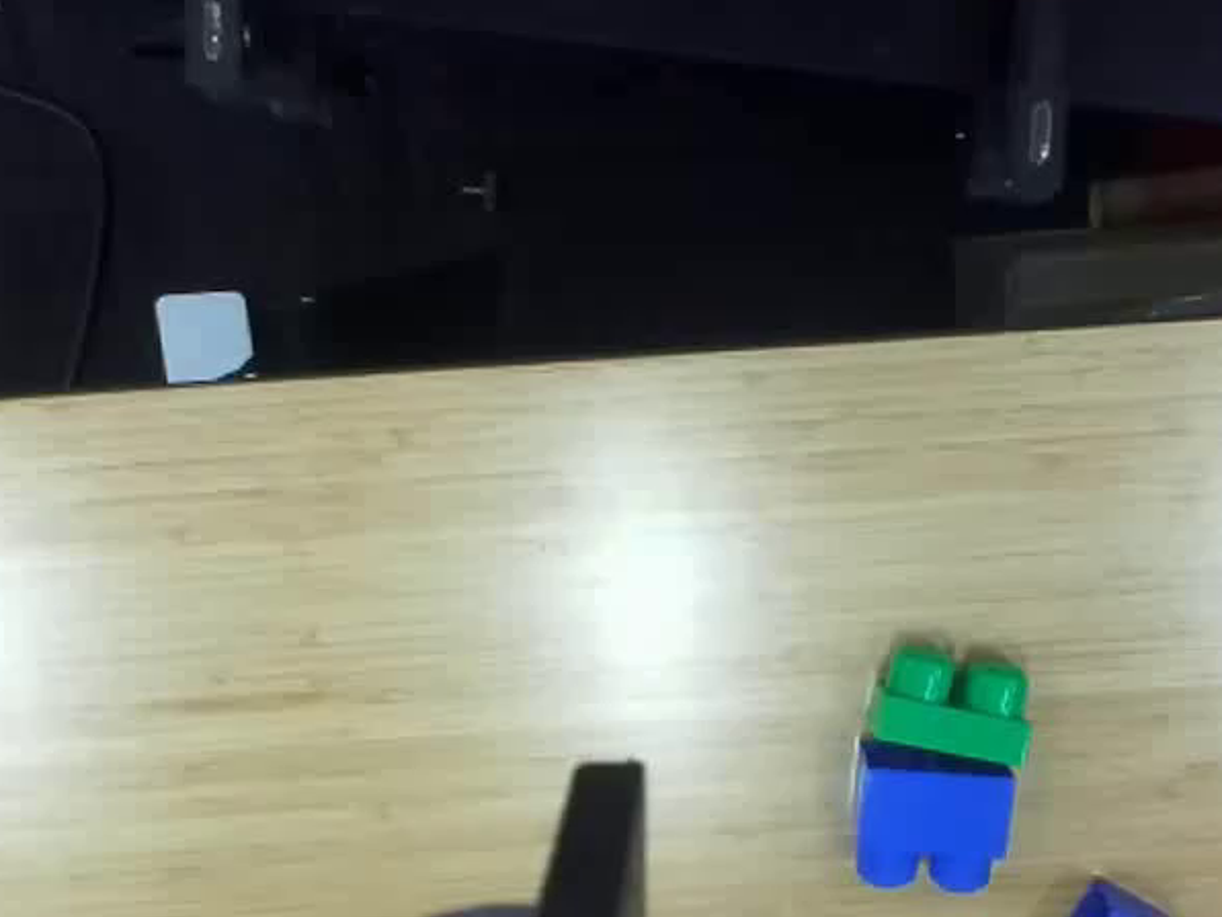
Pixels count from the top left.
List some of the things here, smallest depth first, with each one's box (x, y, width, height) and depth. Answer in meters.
green toy block: [867, 646, 164, 123]; 0.610 m
blue toy block: [855, 739, 160, 153]; 0.629 m

